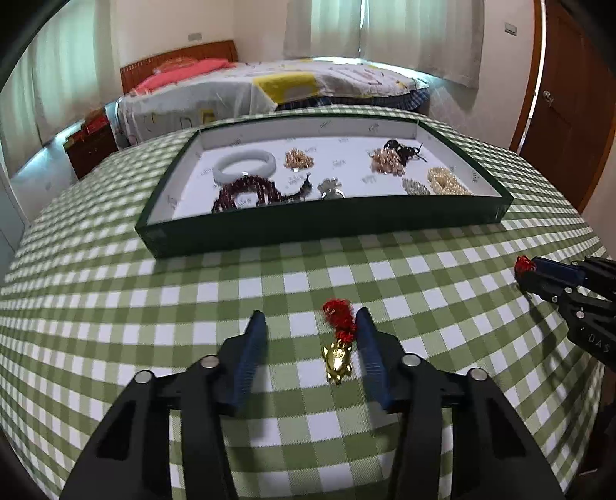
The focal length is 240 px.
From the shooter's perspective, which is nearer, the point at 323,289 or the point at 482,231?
the point at 323,289

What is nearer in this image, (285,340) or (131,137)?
(285,340)

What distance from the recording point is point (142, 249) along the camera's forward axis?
0.539 ft

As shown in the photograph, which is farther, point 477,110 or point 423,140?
point 477,110

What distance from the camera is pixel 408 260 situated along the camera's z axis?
158 mm

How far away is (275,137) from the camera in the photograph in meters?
0.292

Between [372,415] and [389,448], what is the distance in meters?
0.021

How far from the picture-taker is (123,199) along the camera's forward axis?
22.0cm

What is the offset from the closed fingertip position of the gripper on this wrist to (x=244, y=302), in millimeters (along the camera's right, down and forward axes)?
(-40, -8, 6)

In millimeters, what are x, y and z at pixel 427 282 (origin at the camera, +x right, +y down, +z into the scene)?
(79, 17, 146)

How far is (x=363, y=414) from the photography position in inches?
3.71

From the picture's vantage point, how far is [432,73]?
1.065 meters

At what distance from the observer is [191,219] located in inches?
5.25

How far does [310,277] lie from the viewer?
149mm

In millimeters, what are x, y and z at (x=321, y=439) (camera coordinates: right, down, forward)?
(5, 85, 86)

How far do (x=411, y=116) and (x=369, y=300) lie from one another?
571 millimetres

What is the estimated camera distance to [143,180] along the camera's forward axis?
9.71 inches

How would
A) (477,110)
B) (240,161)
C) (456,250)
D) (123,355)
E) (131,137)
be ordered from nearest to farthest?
(123,355)
(456,250)
(240,161)
(477,110)
(131,137)

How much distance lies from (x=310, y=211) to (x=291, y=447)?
13.3 cm

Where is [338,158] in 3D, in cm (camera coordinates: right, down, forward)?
(3.1, -11.4, 25.5)

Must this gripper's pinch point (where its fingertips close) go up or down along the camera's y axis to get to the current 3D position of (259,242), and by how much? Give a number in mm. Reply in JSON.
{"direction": "up", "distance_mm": 45}

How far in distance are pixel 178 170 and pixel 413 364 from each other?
25.2cm

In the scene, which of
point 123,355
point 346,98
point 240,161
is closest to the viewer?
point 123,355

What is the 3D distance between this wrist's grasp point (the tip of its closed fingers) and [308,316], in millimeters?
2

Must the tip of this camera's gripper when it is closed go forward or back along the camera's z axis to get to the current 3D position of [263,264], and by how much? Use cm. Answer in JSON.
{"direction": "forward", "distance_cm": 2.5}

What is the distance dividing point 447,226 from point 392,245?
0.063m

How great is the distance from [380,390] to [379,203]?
11.5cm
